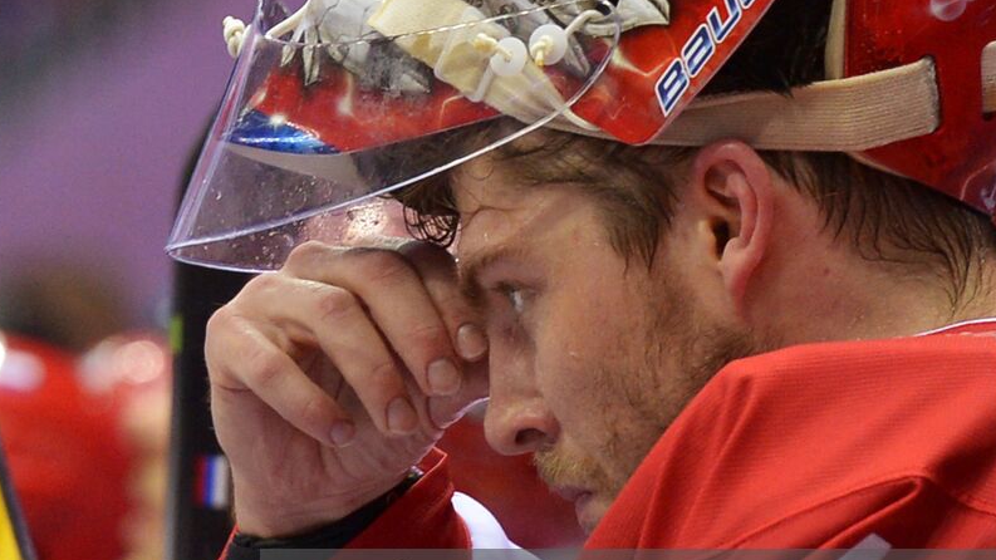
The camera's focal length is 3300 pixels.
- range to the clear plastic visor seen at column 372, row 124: 1.3 metres
